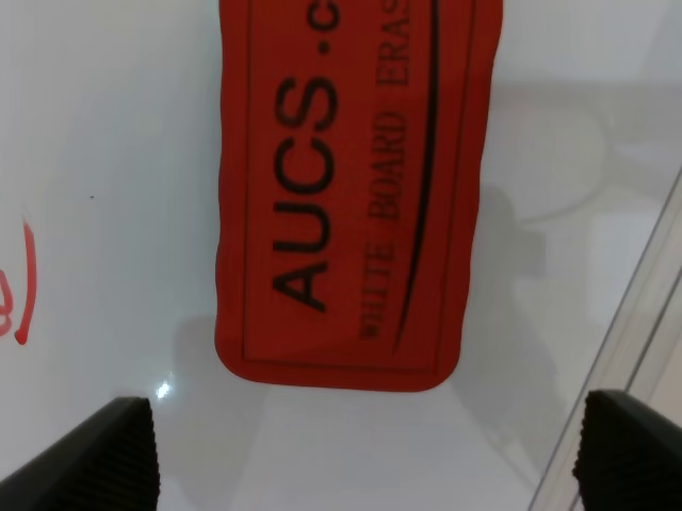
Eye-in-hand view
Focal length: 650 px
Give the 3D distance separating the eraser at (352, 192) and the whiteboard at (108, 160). ~65 mm
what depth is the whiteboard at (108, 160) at Depth: 161 mm.
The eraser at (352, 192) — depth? Estimated at 137 mm.
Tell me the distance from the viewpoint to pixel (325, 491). 183 mm, roughly.
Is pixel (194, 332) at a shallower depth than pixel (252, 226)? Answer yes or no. no
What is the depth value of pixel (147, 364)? Depth: 175 mm.
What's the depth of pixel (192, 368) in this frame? It's 175 mm away.
